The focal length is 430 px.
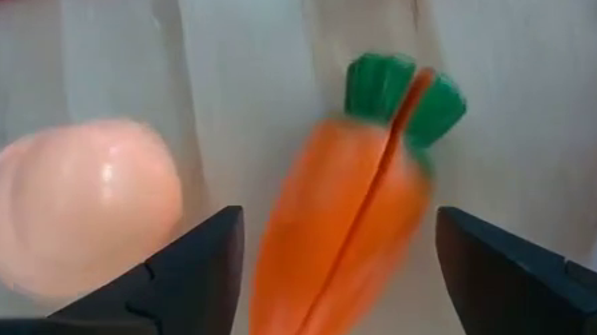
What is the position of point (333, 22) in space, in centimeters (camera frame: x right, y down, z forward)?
(1.3, -5.4, 15.8)

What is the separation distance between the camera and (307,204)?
0.115 m

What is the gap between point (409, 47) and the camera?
0.152 meters

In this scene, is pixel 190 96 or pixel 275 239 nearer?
pixel 275 239

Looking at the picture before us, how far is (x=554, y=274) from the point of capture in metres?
0.070

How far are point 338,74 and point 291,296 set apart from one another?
8.1 centimetres

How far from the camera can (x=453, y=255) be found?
3.78 inches

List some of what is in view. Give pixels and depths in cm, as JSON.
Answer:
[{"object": "round peach-colored fruit", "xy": [79, 206], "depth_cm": 13.0}, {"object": "carrot", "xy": [345, 226], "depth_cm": 11.3}]

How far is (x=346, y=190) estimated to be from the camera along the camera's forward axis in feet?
0.375

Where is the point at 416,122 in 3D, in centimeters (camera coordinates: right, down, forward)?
(3.5, -1.3, 12.6)

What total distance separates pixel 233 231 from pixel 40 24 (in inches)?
5.54

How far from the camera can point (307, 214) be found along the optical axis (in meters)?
0.114

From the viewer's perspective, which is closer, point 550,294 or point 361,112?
point 550,294

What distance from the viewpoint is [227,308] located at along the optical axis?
90 mm

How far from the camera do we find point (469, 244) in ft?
0.291

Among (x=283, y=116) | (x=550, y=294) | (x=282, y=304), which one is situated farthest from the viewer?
(x=283, y=116)

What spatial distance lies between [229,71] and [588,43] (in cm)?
12.7

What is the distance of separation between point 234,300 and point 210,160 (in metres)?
0.073
